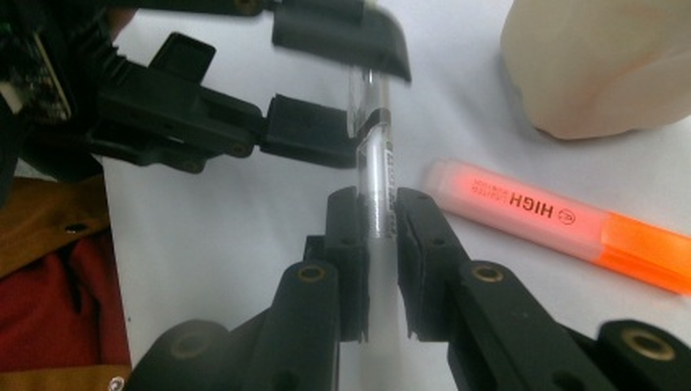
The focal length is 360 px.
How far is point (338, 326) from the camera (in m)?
0.061
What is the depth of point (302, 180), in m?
0.192
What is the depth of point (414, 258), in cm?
7.8
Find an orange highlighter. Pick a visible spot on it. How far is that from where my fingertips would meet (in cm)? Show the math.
Where the fingertips would meet: pixel (372, 215), depth ~ 11.2 cm
Orange highlighter: pixel (600, 237), depth ~ 15.2 cm
Ahead = object depth - fingertip depth = 15.2 - 11.2 = 4.0 cm
Right of the fingertips ~ 10.2 cm
Down from the fingertips ~ 1.2 cm
Straight-line distance = sqrt(ahead**2 + right**2 + down**2) = sqrt(4.0**2 + 10.2**2 + 1.2**2) = 11.0 cm
